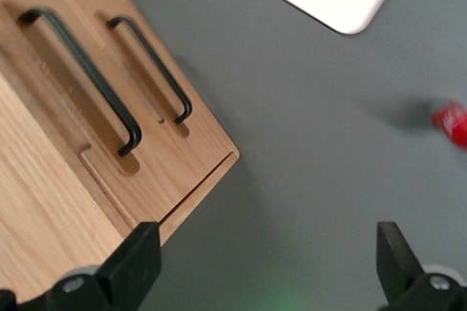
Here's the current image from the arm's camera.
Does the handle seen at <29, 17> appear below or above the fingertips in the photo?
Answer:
Above
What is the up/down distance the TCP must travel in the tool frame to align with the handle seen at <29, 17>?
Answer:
0.109 meters up
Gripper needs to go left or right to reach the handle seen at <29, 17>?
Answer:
Left
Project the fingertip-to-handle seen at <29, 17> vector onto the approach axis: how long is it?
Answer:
0.215 meters
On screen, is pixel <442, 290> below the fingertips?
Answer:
Yes
